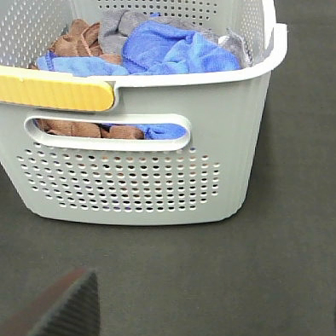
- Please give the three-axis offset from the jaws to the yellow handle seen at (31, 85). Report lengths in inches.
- 4.6 in to the left, then 1.4 in up, then 7.0 in forward.
